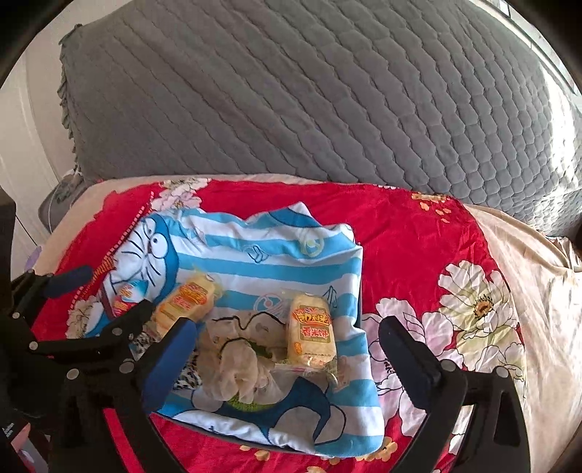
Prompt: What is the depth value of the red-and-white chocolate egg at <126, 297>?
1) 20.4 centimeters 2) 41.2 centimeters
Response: 1

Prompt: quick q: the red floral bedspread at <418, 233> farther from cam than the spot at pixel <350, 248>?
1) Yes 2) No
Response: 1

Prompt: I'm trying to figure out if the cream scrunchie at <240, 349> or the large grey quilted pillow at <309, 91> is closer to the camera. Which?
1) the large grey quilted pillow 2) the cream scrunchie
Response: 2

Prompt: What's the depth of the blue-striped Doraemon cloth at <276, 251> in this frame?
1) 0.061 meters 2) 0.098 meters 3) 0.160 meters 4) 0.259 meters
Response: 4

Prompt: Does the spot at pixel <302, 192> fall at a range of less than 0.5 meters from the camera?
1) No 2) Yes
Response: 2

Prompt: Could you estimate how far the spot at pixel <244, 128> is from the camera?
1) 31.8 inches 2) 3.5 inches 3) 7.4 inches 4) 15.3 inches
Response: 4

